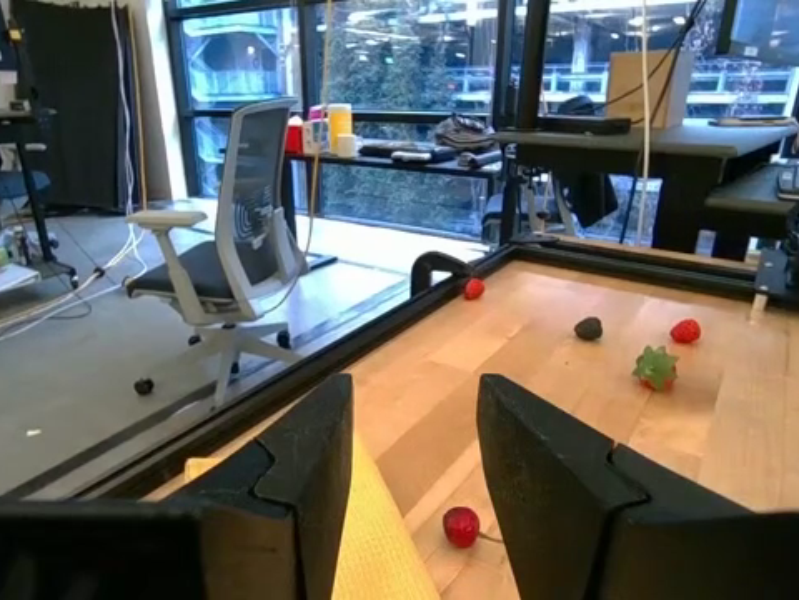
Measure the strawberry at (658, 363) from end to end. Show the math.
Actual size ≈ 3.5 cm
Endpoints: (647, 387), (665, 351)
Size in pixels = √((665 - 647)² + (387 - 351)²) = 40 px
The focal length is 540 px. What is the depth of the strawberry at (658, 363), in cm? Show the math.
Depth = focal length · actual size / size in pixels = 540 · 3.5 / 40 = 47.2 cm
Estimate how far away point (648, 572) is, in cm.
5.1
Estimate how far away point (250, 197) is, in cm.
179.7
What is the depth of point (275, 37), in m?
4.063
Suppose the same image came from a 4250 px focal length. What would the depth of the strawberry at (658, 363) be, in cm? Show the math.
Depth = focal length · actual size / size in pixels = 4250 · 3.5 / 40 = 371.9 cm
